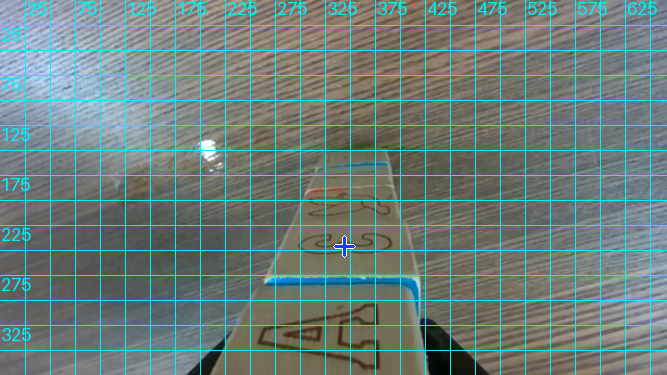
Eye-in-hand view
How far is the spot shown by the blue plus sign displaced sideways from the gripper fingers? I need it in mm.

right 1

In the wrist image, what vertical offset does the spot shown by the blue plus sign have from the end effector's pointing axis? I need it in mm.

up 23

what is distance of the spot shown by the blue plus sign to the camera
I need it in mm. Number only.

87

